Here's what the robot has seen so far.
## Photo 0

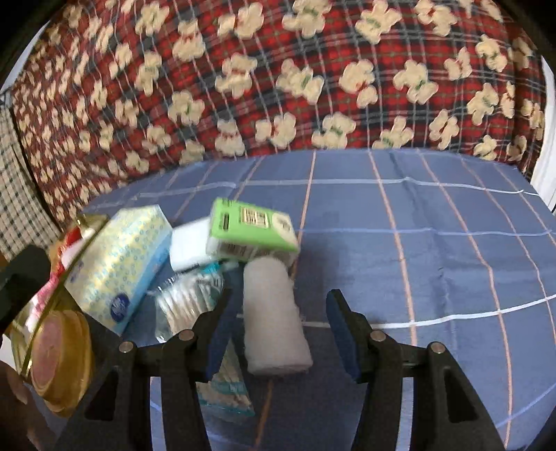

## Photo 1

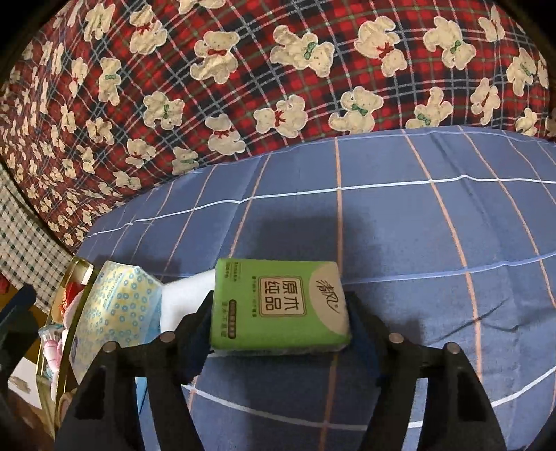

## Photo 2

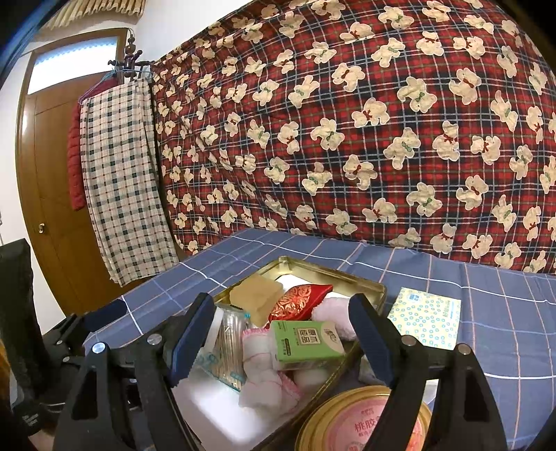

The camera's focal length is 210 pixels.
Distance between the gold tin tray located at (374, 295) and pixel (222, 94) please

627 millimetres

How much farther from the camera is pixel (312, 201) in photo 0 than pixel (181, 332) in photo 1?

159 millimetres

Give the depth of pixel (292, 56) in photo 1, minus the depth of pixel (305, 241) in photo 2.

-363 millimetres

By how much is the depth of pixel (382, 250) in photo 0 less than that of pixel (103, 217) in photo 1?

293 millimetres

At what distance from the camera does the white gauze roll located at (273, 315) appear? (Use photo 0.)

117 millimetres

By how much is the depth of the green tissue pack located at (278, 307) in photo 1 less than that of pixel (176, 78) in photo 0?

160 millimetres

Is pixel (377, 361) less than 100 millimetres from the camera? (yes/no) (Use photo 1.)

yes

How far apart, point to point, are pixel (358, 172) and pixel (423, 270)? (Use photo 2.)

239 millimetres

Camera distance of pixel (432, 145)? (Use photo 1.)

179 millimetres

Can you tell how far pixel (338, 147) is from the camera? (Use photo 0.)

335 millimetres

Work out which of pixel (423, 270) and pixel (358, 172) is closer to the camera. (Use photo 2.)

pixel (423, 270)

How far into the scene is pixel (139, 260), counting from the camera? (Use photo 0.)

172 millimetres

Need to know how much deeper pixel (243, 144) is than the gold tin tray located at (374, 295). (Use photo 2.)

268 millimetres

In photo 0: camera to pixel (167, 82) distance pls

254 millimetres

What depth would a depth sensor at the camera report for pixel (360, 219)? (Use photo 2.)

453 millimetres

